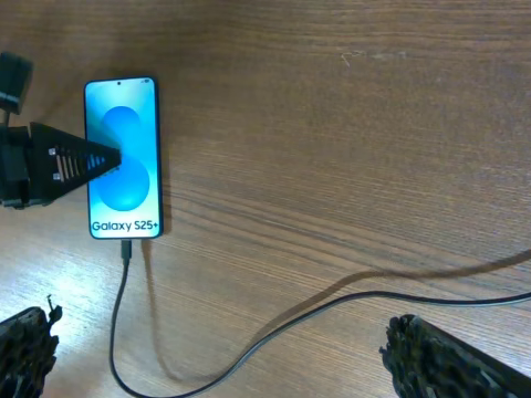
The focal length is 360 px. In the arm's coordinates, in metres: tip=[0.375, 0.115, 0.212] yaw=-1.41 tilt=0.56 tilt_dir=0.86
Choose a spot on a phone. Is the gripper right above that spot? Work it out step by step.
Phone: pixel (121, 98)
Going straight down, the gripper lands at: (323, 239)
Offset right in the image ≈ -0.198 m
Offset up in the image ≈ 0.130 m
Image right, in the arm's axes = (cos(yaw), sin(yaw)) = (cos(-1.41), sin(-1.41)) = (0.160, -0.987)
Image up, in the arm's axes = (-sin(yaw), cos(yaw)) = (0.987, 0.160)
Move = offset right × image right + offset up × image up = -0.198 × (0.160, -0.987) + 0.130 × (0.987, 0.160) = (0.097, 0.216) m
Goal = tip + move = (0.375, 0.115) + (0.097, 0.216) = (0.472, 0.331) m
Distance to move = √(0.097² + 0.216²) = 0.237 m
Lined up (within 0.02 m)? 0.237 ≥ 0.02, so no
